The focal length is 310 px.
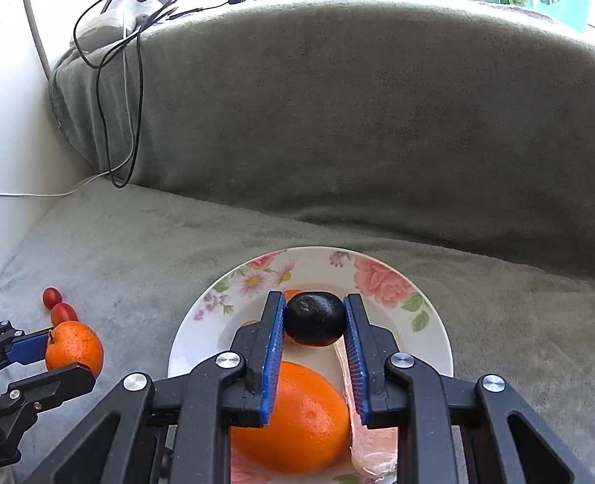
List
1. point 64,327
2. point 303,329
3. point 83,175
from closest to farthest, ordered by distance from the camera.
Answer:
point 303,329 → point 64,327 → point 83,175

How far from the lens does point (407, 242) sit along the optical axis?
0.257 metres

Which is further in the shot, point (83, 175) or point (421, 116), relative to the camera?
point (83, 175)

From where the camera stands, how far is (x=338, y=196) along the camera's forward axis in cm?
28.3

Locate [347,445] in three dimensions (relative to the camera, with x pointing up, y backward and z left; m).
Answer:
(-0.104, -0.128, -0.024)

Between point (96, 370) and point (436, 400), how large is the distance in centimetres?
16.6

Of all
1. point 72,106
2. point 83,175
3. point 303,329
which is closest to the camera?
point 303,329

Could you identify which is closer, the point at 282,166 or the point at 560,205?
the point at 560,205

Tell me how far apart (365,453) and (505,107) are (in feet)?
0.734

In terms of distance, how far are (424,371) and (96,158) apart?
522 mm

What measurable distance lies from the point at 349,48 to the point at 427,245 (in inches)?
6.90

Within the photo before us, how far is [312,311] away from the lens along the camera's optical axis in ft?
0.359

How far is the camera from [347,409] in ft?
0.462

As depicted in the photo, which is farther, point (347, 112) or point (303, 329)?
point (347, 112)

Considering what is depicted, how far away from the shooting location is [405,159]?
22.5cm

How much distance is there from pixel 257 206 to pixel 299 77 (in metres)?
0.163

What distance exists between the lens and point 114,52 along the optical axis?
0.239 meters

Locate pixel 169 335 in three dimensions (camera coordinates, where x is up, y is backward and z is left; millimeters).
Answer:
(-78, -229, 105)

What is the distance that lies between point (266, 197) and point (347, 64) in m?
0.172

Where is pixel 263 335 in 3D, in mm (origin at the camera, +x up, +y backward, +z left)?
(-29, -92, 11)

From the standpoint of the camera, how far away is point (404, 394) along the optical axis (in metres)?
0.070

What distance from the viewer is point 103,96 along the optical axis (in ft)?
0.967

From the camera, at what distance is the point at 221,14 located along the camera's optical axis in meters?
0.191
